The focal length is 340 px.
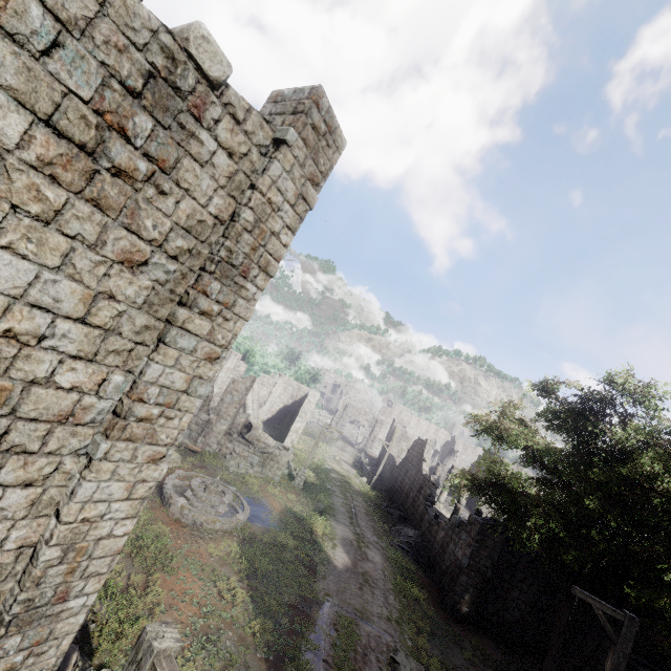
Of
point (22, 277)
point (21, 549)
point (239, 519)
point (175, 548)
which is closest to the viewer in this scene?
point (22, 277)

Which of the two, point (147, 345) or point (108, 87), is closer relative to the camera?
point (108, 87)

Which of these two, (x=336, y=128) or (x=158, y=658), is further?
(x=336, y=128)

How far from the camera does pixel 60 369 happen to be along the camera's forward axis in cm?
457

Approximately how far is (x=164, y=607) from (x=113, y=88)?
12.0 metres

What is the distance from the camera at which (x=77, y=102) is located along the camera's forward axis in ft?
12.5

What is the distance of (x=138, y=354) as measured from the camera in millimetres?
5379

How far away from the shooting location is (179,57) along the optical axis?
4445 mm

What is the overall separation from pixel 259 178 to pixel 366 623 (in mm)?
15582

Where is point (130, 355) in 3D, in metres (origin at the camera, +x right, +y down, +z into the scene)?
(-3.22, 0.32, 5.28)

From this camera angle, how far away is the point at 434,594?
17.7 metres

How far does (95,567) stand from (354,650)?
9.72 meters

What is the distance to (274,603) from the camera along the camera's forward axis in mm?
11344

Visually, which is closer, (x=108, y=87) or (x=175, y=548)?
(x=108, y=87)

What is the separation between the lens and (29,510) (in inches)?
189

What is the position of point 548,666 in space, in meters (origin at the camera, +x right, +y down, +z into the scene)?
(8.64, 13.39, 13.59)

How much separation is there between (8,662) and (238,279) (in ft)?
21.8

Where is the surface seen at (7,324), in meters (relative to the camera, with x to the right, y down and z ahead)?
(-3.90, -0.13, 3.99)

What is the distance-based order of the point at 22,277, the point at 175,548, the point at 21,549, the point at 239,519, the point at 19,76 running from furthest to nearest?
the point at 239,519, the point at 175,548, the point at 21,549, the point at 22,277, the point at 19,76

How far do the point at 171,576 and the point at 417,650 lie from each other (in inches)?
378

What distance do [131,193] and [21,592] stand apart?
5.87 metres

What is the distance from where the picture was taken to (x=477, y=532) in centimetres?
1727

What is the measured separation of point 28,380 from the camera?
4328 mm
